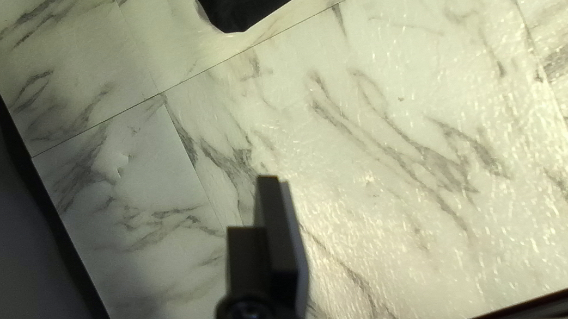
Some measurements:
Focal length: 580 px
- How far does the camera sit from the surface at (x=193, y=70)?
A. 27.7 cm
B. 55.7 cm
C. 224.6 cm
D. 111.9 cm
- B
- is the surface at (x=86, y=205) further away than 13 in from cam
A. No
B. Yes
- B
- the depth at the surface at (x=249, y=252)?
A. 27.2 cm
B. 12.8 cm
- B
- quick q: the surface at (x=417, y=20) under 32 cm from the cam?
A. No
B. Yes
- A
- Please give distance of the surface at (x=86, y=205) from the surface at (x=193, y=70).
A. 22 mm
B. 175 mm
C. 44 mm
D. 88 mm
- B
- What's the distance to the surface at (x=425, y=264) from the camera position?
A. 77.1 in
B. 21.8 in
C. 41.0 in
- B
